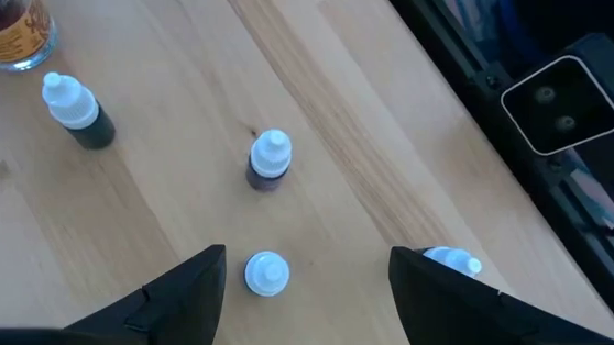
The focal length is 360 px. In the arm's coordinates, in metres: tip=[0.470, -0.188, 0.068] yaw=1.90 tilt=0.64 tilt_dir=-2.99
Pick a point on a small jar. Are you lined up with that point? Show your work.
Small jar: pixel (2, 26)
Where the gripper would land if lowered vertically: (292, 268)
Gap right in the image ≈ -0.125 m
Gap up in the image ≈ 0.102 m
Image right, in the arm's axes = (cos(yaw), sin(yaw)) = (cos(1.90), sin(1.90)) = (-0.323, 0.946)
Image up, in the arm's axes = (-sin(yaw), cos(yaw)) = (-0.946, -0.323)
Move = gap right * image right + gap up * image up = -0.125 * (-0.323, 0.946) + 0.102 * (-0.946, -0.323) = (-0.056, -0.151) m
Target = tip + move = (0.470, -0.188) + (-0.056, -0.151) = (0.414, -0.339) m
Length of the move = sqrt((-0.056)^2 + (-0.151)^2) = 0.161 m
Lined up (within 0.02 m)? 0.161 >= 0.02, so no
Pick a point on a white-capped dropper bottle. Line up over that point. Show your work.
White-capped dropper bottle: pixel (272, 147)
Where the gripper would land if lowered vertically: (292, 268)
Gap right in the image ≈ -0.009 m
Gap up in the image ≈ 0.046 m
Image right, in the arm's axes = (cos(yaw), sin(yaw)) = (cos(1.90), sin(1.90)) = (-0.323, 0.946)
Image up, in the arm's axes = (-sin(yaw), cos(yaw)) = (-0.946, -0.323)
Move = gap right * image right + gap up * image up = -0.009 * (-0.323, 0.946) + 0.046 * (-0.946, -0.323) = (-0.041, -0.023) m
Target = tip + move = (0.470, -0.188) + (-0.041, -0.023) = (0.429, -0.211) m
Length of the move = sqrt((-0.041)^2 + (-0.023)^2) = 0.047 m
Lined up before the move (within 0.02 m)? 0.047 >= 0.02, so no
